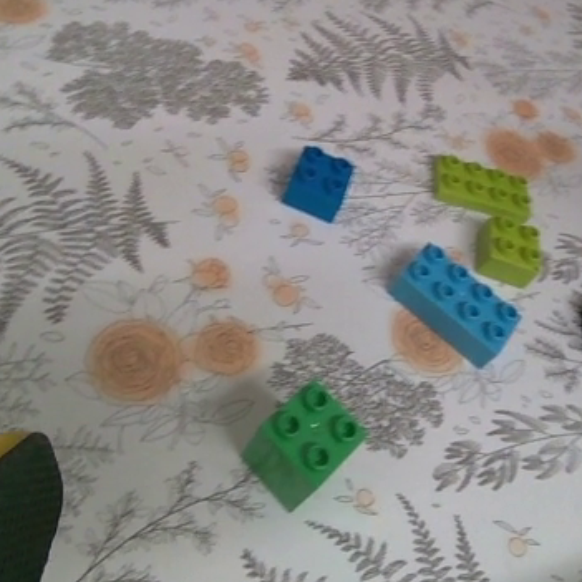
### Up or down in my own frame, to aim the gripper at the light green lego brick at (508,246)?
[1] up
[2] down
2

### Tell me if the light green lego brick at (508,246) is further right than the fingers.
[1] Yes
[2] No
1

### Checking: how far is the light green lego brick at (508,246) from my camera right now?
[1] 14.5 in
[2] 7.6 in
1

